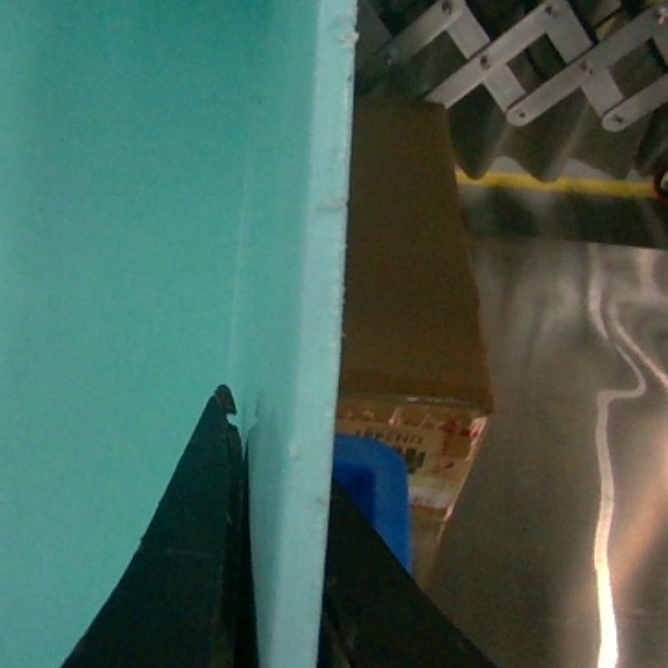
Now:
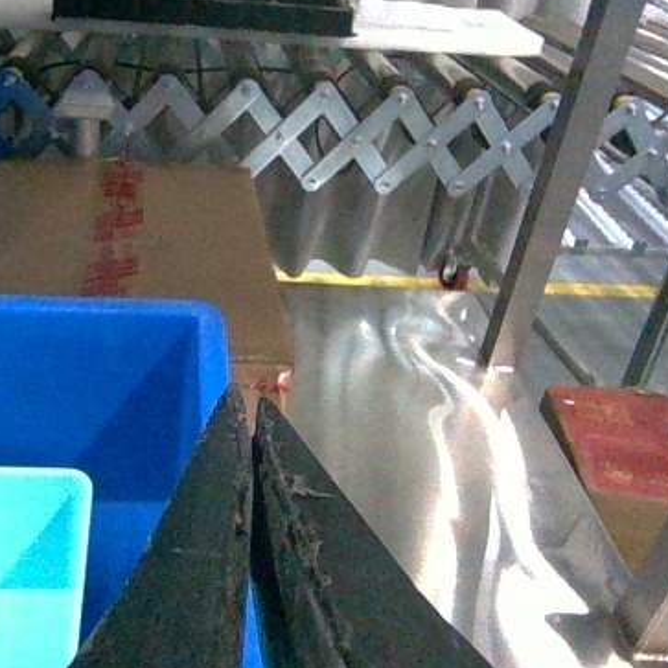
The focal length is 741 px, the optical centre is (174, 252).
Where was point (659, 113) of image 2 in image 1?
out of view
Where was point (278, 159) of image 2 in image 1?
[477, 90]
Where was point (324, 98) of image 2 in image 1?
[551, 14]
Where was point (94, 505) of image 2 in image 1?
hidden
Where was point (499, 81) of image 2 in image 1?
out of view
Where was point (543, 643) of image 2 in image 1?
out of view
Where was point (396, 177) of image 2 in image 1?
[635, 112]
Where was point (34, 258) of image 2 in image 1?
hidden
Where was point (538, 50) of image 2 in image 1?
out of view
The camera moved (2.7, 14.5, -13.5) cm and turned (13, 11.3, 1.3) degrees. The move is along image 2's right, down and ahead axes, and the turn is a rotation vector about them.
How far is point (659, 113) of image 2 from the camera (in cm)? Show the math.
In image 1: out of view, so can't triangulate
Depth ≈ 107.1 cm
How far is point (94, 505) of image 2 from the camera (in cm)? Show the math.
In image 1: hidden, so can't triangulate
Depth ≈ 54.0 cm
